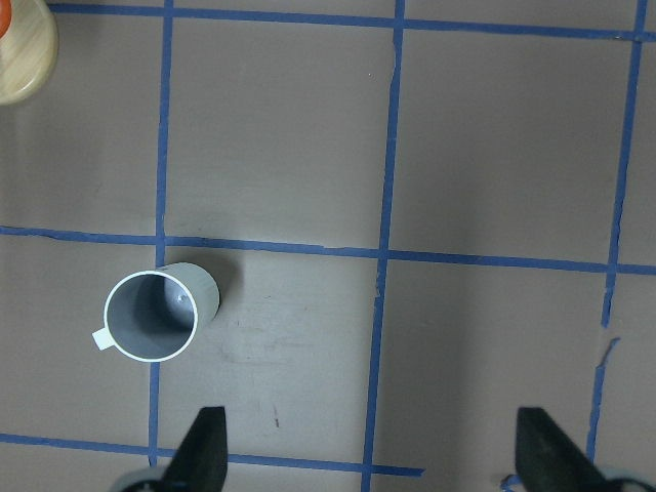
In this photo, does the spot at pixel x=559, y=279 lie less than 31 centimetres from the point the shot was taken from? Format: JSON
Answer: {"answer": false}
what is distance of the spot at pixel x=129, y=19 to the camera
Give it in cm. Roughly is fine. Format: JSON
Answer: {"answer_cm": 50}
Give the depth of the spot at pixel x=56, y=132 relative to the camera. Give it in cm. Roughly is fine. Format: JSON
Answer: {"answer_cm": 51}
